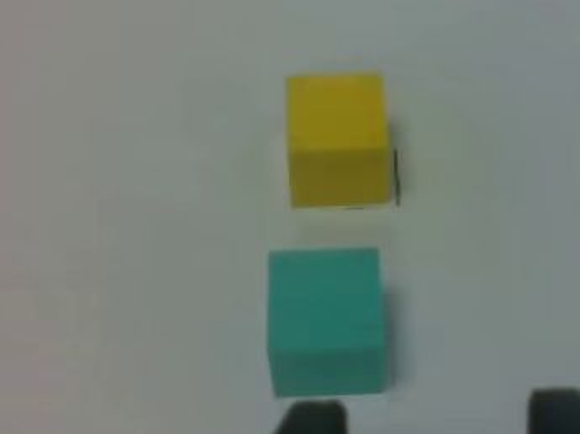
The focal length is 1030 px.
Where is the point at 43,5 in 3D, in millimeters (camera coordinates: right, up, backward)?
(-117, 101, -508)

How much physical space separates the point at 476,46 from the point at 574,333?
15.9 cm

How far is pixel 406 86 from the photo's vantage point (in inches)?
18.49

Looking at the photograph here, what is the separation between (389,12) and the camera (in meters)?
0.50

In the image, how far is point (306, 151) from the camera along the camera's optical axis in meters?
0.40

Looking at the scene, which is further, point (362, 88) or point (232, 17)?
point (232, 17)

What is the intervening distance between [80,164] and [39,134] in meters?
0.03

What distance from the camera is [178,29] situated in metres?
0.50

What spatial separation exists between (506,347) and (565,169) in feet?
0.31

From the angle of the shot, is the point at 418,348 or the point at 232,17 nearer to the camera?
the point at 418,348

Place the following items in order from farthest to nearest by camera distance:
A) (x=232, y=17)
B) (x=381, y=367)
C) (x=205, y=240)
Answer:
1. (x=232, y=17)
2. (x=205, y=240)
3. (x=381, y=367)

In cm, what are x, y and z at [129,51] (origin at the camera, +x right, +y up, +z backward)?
(-7.4, 7.7, -48.8)

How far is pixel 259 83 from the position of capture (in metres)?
0.47

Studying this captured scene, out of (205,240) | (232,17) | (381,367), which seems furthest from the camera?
(232,17)

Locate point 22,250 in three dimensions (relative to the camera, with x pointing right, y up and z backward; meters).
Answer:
(-0.105, -0.013, -0.423)

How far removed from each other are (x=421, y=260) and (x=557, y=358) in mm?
66

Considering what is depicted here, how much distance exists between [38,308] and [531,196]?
203 mm

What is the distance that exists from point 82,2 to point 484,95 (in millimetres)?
199

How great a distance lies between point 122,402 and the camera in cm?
38.3

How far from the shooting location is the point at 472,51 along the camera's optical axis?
0.48m

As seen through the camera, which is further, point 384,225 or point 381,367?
point 384,225

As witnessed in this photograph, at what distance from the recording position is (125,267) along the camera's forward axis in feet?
1.37

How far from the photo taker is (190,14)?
1.646ft
